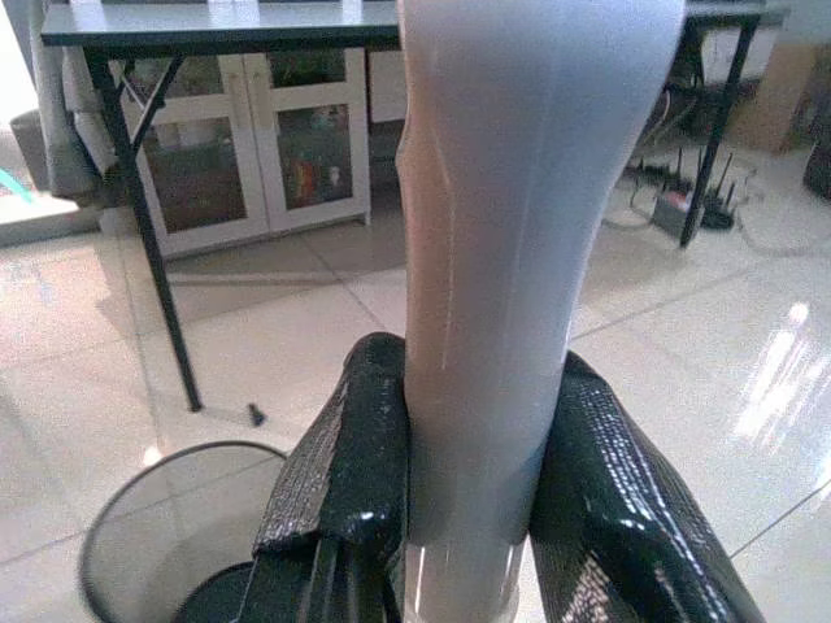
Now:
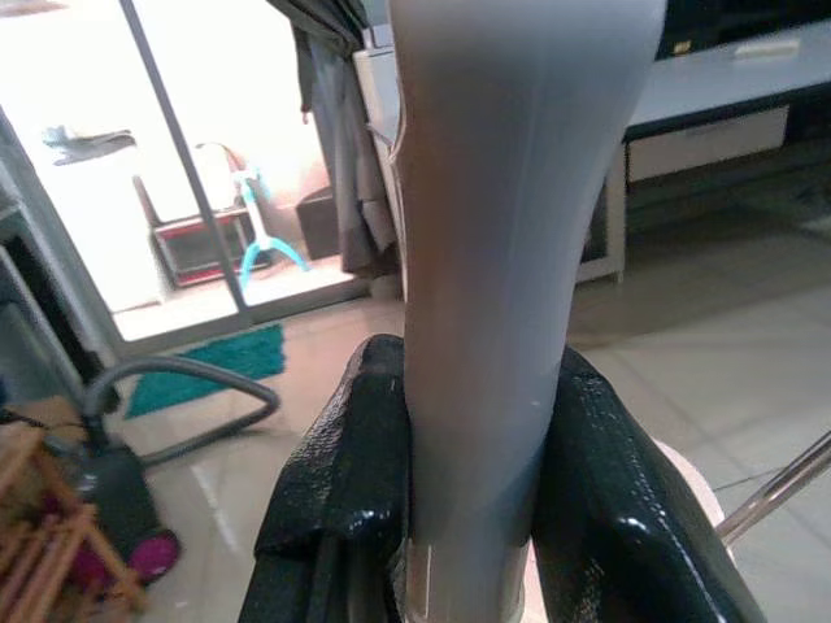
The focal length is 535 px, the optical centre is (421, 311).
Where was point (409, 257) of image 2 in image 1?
on the gripper
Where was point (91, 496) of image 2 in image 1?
out of view
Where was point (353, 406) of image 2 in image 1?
on the gripper
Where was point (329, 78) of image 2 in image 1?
out of view
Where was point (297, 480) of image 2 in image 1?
on the gripper
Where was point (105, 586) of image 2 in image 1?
out of view
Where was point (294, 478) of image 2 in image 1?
on the gripper
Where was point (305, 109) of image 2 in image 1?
out of view
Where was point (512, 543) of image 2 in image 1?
on the gripper
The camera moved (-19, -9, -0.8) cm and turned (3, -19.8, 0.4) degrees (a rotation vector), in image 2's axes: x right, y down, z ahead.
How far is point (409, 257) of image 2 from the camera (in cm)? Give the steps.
In image 1: it moves with the camera, so can't triangulate
Depth ≈ 6.2 cm
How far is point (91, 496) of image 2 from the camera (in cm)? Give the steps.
In image 1: out of view, so can't triangulate
Depth ≈ 91.3 cm
